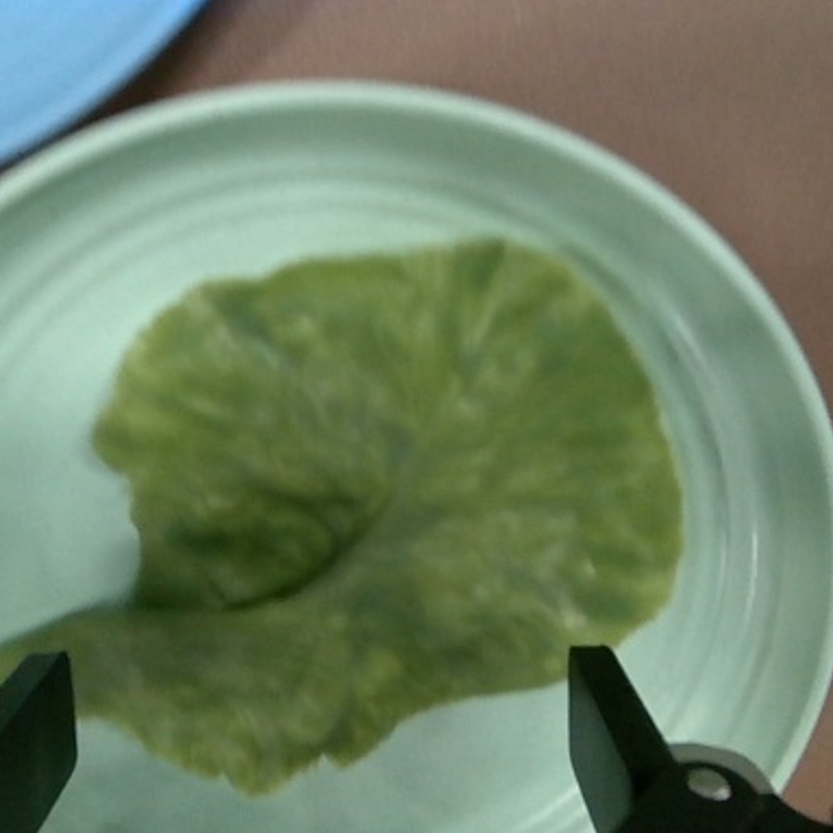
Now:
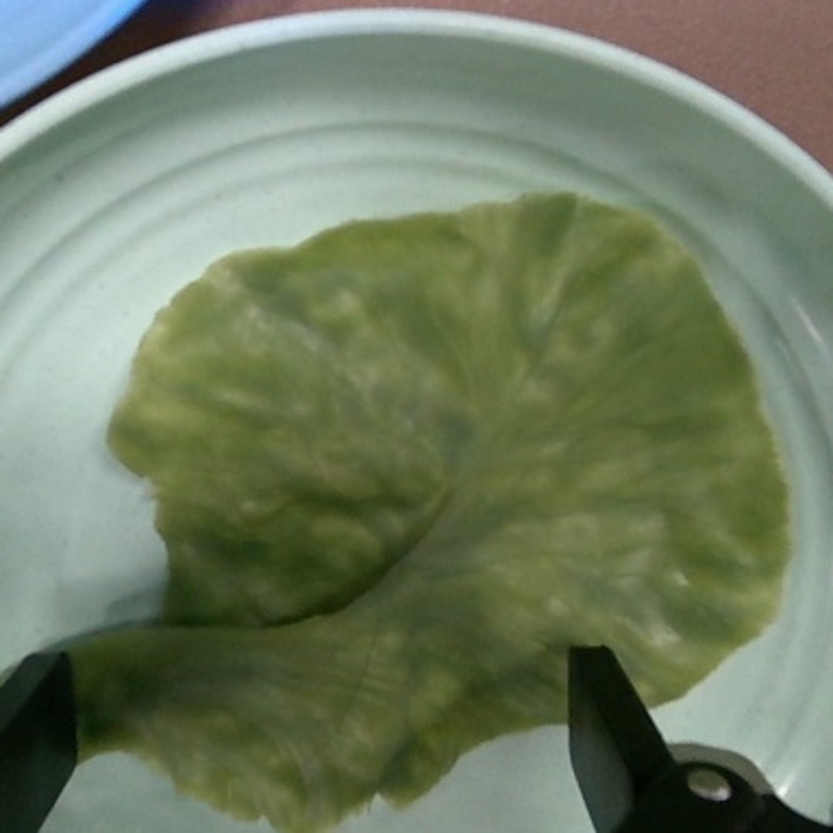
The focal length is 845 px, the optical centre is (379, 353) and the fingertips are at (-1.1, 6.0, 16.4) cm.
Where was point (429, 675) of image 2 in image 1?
[370, 652]
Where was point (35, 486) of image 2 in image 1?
[24, 478]
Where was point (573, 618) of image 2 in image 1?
[495, 603]
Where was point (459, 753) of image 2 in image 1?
[397, 721]
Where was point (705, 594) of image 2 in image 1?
[610, 583]
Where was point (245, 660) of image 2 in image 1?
[209, 639]
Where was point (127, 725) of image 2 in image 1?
[104, 696]
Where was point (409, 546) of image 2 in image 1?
[355, 539]
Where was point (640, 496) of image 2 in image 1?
[556, 498]
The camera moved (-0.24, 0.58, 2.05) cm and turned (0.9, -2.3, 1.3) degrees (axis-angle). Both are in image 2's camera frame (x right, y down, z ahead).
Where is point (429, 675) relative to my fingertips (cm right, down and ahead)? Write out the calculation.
Match in image 1: (370, 652)
Lens distortion: small
Corrected for the turn = (370, 652) rotated by (-0.9, 2.3, -1.3) degrees = (411, 667)
Parallax in x = 411 - 429 = -18 px
Pixels from centre = 411 - 379 = 32 px
Depth = (focal length · move right - pixels from centre · move ahead) / parallax = (845 · (-0.24) - 32 · 2.05) / (-18) = (-202.8 - 65.6) / (-18) = -268.4 / (-18) = 14.9 cm
Right of the camera = (x - centre x) · depth / focal length = (429 - 379) · 14.9 / 845 = 0.9 cm
Down from the camera = (y - centre y) · depth / focal length = (675 - 353) · 14.9 / 845 = 5.7 cm
Offset = (right, down, depth) - fingertips = (0.9, 5.7, 14.9) - (-1.1, 6.0, 16.4) = (2.0, -0.3, -1.5) cm
Between the fingers? yes
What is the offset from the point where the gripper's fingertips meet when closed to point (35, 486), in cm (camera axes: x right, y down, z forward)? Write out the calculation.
Match in image 1: (24, 478)
Lens distortion: small
Corrected for the turn = (24, 478) rotated by (-0.9, 2.3, -1.3) degrees = (65, 497)
Parallax in x = 65 - 35 = 30 px
Pixels from centre = 65 - 379 = -314 px
Depth = (focal length · move right - pixels from centre · move ahead) / parallax = (845 · (-0.24) - (-314) · 2.05) / 30 = (-202.8 - (-643.7)) / 30 = 440.9 / 30 = 14.7 cm
Right of the camera = (x - centre x) · depth / focal length = (35 - 379) · 14.7 / 845 = -6.0 cm
Down from the camera = (y - centre y) · depth / focal length = (486 - 353) · 14.7 / 845 = 2.3 cm
Offset = (right, down, depth) - fingertips = (-6.0, 2.3, 14.7) - (-1.1, 6.0, 16.4) = (-4.9, -3.7, -1.7) cm
Between the fingers? no
